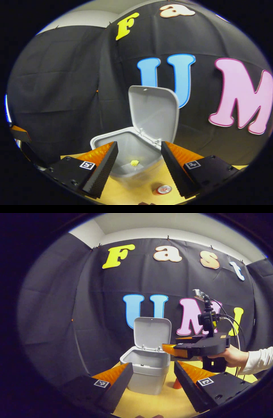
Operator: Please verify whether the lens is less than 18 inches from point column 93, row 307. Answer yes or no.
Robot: no
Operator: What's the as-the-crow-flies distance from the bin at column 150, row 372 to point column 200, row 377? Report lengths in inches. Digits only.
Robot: 12.3
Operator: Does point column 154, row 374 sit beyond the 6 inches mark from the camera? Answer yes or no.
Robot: yes
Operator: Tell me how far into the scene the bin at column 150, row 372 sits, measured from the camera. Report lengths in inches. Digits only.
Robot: 12.2
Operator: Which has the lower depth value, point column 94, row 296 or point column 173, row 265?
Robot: point column 173, row 265
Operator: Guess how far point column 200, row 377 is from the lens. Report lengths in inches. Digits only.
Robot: 2.4
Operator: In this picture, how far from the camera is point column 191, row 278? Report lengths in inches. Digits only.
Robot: 20.7
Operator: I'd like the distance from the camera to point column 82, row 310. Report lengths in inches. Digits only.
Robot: 28.4
